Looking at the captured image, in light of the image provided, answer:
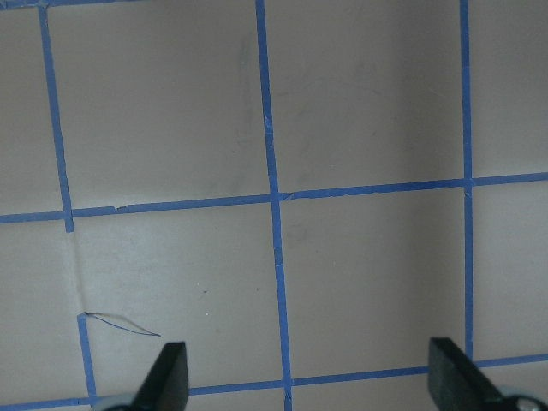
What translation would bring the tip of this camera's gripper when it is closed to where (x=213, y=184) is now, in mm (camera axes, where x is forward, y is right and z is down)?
(316, -86, -83)

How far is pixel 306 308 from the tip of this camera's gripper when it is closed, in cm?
34.9

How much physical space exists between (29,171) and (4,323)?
7.52 inches

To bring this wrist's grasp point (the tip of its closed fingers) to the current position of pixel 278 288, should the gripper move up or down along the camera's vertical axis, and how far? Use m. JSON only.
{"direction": "down", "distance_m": 0.045}

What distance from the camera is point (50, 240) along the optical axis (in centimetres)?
47.6

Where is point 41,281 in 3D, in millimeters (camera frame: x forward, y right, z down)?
(481, -284, 92)

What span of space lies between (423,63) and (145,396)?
0.47 m

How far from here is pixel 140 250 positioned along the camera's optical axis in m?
0.48

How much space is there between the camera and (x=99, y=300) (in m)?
0.49

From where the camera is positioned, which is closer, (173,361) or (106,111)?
(173,361)

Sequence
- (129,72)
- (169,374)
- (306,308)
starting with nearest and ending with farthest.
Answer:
1. (169,374)
2. (129,72)
3. (306,308)

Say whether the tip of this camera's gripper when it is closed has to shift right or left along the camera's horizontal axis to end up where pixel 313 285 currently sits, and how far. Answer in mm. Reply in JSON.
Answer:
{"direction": "right", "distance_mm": 36}

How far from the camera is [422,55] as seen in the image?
46.7 cm

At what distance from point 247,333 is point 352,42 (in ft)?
1.23

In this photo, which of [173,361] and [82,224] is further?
[82,224]

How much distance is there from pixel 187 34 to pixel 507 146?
404 mm

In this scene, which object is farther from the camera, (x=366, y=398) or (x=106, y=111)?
(x=366, y=398)

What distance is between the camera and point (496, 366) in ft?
1.72

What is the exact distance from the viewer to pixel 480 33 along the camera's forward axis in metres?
0.47

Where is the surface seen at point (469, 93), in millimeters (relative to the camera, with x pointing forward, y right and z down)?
(475, 232, -134)

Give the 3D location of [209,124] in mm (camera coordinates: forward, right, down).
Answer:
(467, -78, -95)

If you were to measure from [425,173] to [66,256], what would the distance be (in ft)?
1.47

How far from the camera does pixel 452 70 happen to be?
1.545 feet

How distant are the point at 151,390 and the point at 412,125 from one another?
0.44m

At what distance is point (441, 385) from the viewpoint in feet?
0.44

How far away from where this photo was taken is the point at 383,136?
477mm

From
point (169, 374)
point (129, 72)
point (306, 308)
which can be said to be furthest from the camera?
point (306, 308)
